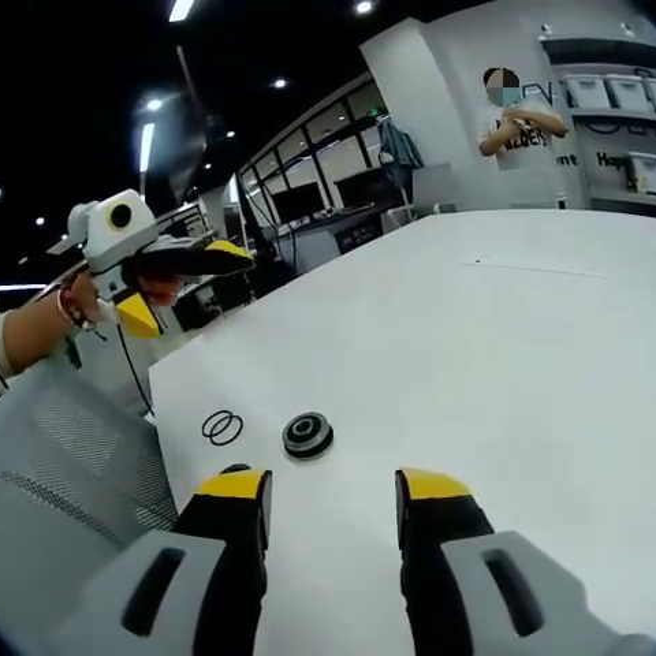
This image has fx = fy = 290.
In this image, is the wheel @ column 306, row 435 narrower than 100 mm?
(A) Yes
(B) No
A
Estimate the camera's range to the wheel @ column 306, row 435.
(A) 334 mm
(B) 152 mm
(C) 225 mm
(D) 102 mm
C
